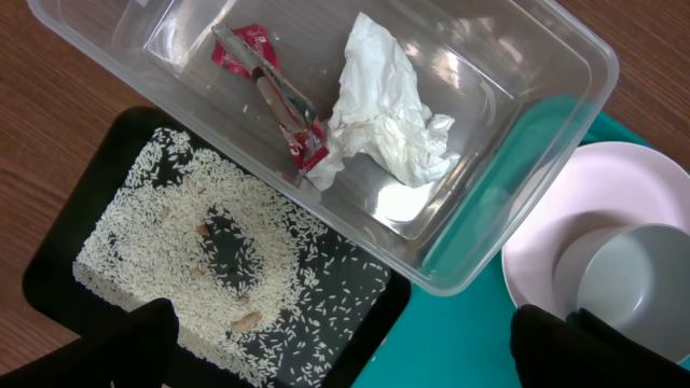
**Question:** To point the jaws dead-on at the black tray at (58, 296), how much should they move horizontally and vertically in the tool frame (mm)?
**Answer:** 246 mm to the left, then 137 mm down

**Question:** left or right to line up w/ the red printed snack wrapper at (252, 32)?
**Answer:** left

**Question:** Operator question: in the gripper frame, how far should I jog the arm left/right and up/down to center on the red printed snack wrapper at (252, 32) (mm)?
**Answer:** 76 mm to the left, then 66 mm up

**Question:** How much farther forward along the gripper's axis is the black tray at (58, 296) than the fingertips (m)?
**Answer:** 0.157 m

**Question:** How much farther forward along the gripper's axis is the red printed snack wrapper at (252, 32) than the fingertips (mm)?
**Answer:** 240 mm

